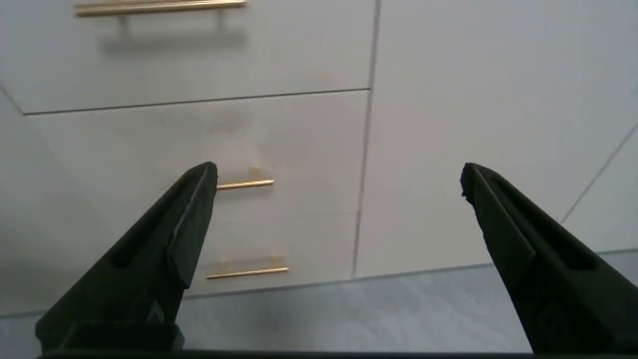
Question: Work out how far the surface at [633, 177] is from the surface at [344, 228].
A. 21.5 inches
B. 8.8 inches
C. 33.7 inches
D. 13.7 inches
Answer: A

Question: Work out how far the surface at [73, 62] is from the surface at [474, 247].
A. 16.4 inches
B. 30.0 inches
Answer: B

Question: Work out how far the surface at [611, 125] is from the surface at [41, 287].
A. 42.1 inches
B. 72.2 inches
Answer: A

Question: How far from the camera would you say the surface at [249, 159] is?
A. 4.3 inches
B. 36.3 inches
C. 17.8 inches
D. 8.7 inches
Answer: C

